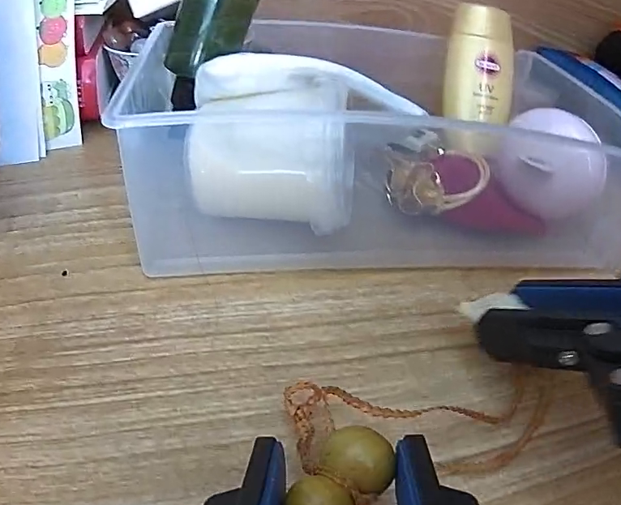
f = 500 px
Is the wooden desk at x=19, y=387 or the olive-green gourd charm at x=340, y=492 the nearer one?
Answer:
The closer one is the olive-green gourd charm.
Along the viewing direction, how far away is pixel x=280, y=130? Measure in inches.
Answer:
Looks like 7 in.
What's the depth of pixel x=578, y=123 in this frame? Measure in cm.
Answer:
Its depth is about 24 cm.
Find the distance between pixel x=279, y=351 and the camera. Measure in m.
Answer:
Around 0.18 m.
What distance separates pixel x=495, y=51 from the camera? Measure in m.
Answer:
The camera is 0.28 m from pixel x=495, y=51.
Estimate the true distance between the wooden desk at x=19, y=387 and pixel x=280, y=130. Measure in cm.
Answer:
Somewhere around 13 cm.
